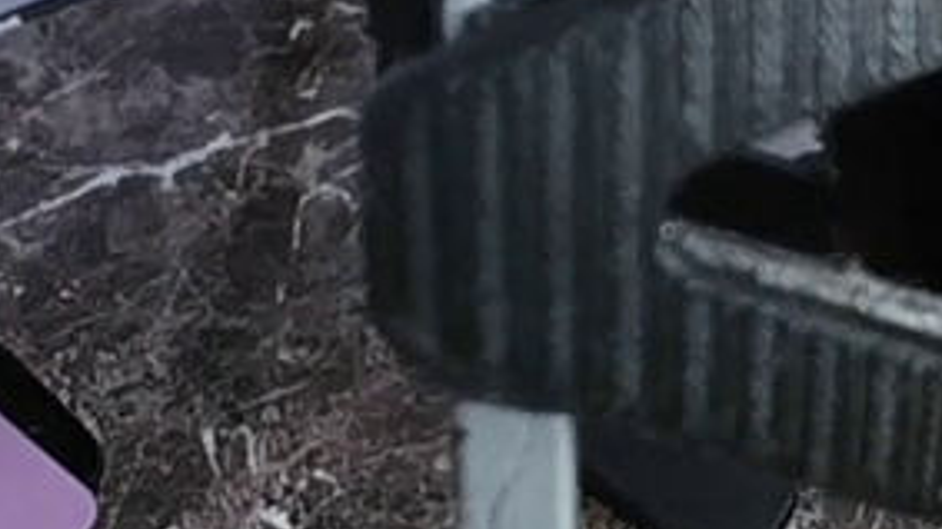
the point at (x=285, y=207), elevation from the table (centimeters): 0
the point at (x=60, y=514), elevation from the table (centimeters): 4
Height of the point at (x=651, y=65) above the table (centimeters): 36
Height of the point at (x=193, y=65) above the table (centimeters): 0
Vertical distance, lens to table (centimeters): 38
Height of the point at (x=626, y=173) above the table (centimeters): 36
